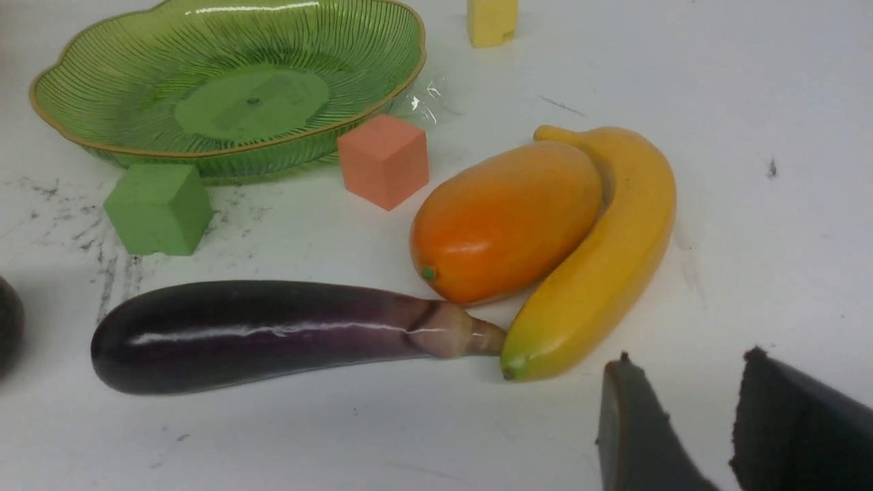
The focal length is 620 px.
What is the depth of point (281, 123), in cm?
41.2
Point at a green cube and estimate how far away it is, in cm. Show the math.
Pixel: (157, 207)
Edge pixels: (159, 164), (159, 252)
Apparent span = 252 - 164 = 88 px
Real span: about 4.6 cm
Depth = focal length * real span / apparent span = 620 * 4.6 / 88 = 32.4 cm
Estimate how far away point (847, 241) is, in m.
0.319
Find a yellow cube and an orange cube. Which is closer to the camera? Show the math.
Yellow cube: pixel (492, 22), depth: about 47.9 cm
Orange cube: pixel (385, 159), depth: about 32.5 cm
Compare the depths: 32.5 < 47.9
Answer: orange cube
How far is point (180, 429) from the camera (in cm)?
25.1
